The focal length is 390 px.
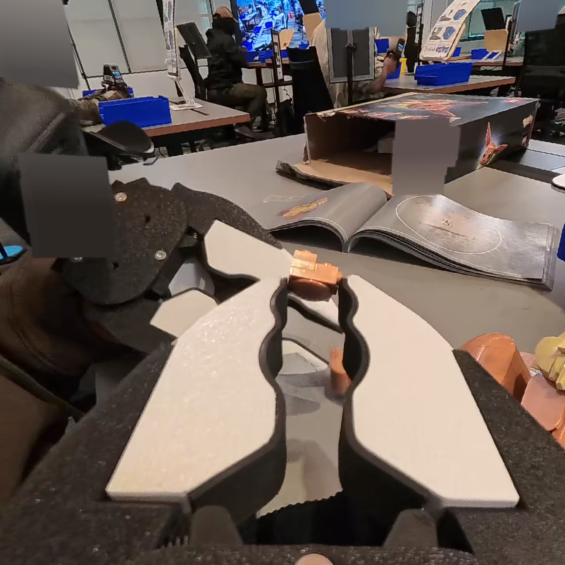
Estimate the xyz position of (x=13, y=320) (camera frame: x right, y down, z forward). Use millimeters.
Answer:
(-160, 24, 250)

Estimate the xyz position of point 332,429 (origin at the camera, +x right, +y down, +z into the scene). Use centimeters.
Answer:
(2.9, 8.2, 21.1)

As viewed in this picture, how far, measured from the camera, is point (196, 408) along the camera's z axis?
0.08 meters

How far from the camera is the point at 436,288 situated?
1.047ft

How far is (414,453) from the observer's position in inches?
2.64

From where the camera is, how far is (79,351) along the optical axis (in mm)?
261

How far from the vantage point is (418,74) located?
8.154 feet

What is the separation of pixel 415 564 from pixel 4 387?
0.24 meters

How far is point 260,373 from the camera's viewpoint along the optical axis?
0.284ft

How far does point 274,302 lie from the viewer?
4.43 inches

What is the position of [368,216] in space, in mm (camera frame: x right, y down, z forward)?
(97, -72, 437)

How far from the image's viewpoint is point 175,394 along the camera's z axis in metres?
0.08

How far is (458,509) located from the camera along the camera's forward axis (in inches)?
2.29
